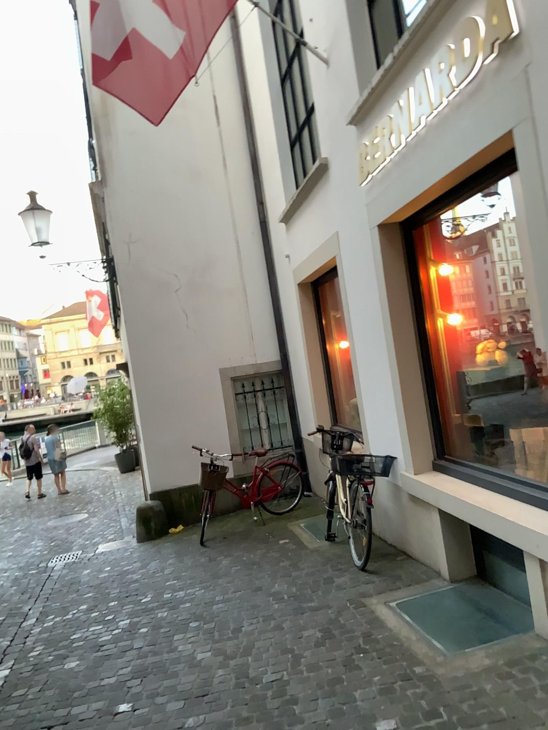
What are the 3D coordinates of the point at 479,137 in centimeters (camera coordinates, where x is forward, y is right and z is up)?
(308, 105, 112)

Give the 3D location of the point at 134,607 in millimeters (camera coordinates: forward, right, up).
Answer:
(4926, -1121, -2027)

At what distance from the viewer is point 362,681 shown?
3.02 metres

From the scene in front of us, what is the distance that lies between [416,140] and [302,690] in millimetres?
3130

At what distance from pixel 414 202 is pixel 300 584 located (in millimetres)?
2965

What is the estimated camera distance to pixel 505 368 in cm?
436

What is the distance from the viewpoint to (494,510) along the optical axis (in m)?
3.37

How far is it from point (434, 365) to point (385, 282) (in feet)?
2.45

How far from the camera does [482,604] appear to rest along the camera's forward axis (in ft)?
12.1

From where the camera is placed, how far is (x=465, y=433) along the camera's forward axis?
15.5 feet

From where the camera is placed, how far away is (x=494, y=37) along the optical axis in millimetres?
2793

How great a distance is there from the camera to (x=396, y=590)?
4223 millimetres

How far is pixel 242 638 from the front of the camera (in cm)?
385

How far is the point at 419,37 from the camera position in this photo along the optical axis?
11.5ft

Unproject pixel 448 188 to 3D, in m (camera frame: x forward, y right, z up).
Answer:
(3.65, 1.05, 1.01)

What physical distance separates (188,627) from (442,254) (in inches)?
128

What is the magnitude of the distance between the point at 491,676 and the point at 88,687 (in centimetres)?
231
